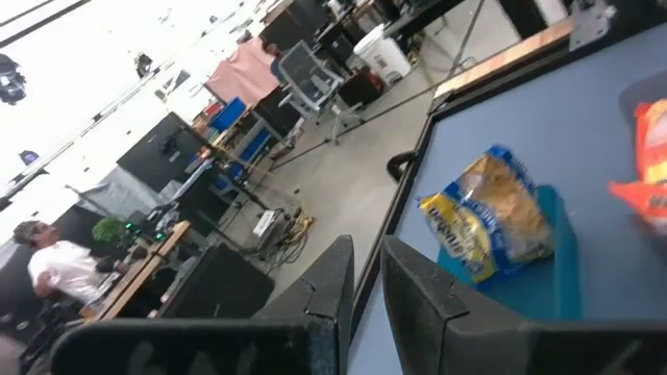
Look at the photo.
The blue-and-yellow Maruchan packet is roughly 111 millimeters across.
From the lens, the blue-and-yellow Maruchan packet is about 358 millimeters away.
